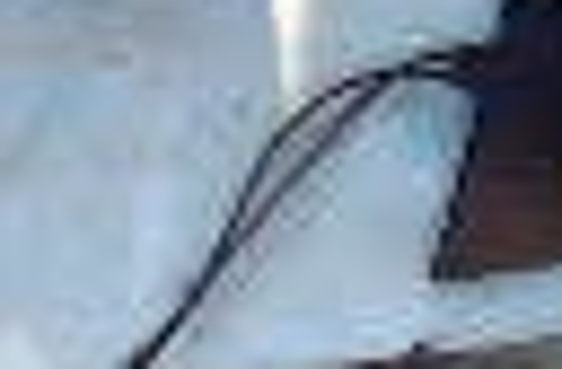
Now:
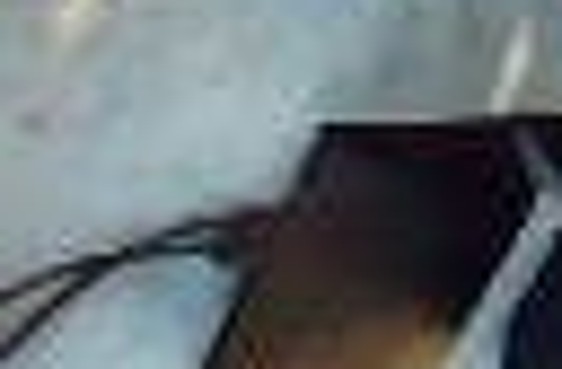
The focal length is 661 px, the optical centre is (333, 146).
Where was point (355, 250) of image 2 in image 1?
[559, 95]
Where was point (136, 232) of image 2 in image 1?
[398, 56]
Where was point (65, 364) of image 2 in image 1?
[363, 167]
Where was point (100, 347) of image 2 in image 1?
[384, 156]
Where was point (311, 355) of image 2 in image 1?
[539, 197]
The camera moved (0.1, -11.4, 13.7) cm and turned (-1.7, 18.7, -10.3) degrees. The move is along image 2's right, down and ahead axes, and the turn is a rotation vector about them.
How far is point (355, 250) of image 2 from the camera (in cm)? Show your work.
Same point in image 1: (559, 95)
Lens distortion: too large to triangulate
Depth ~ 42.7 cm
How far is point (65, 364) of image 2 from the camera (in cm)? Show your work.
Same point in image 1: (363, 167)
Lens distortion: too large to triangulate
Depth ~ 30.8 cm
